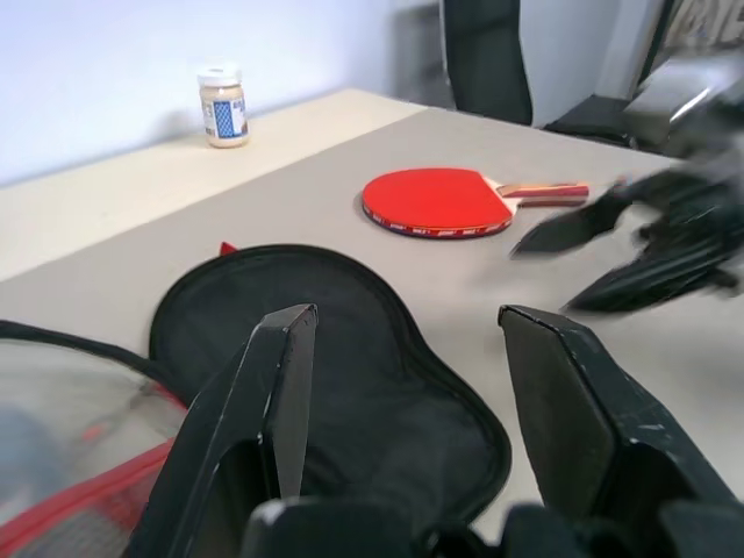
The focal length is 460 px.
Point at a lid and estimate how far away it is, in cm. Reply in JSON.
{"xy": [221, 74], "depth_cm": 65.8}
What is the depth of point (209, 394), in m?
0.067
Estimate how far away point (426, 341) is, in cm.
34.8
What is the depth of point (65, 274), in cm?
39.4
